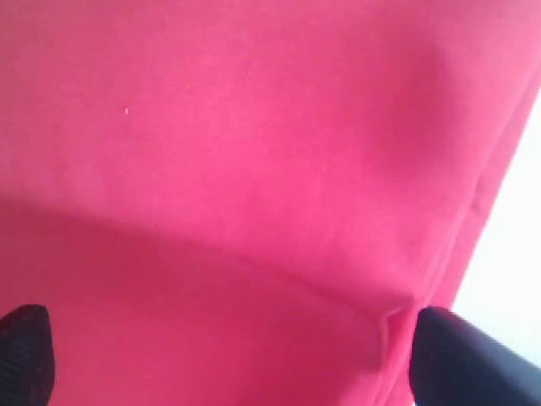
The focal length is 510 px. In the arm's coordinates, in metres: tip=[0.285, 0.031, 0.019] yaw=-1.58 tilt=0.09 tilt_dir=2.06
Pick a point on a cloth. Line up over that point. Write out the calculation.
Cloth: pixel (234, 172)
Spot straight below the gripper: (242, 283)
Offset right in the image: about -0.003 m
Offset up in the image: about 0.033 m
Image right, in the arm's axes = (cos(yaw), sin(yaw)) = (cos(-1.58), sin(-1.58)) = (-0.009, -1.000)
Image up, in the arm's axes = (-sin(yaw), cos(yaw)) = (1.000, -0.009)
Move = offset right * image right + offset up * image up = -0.003 * (-0.009, -1.000) + 0.033 * (1.000, -0.009) = (0.033, 0.003) m
Goal = tip + move = (0.285, 0.031) + (0.033, 0.003) = (0.318, 0.034) m
Length of the move = sqrt(0.033^2 + 0.003^2) = 0.033 m
Already lined up (within 0.02 m)? 0.033 >= 0.02, so no
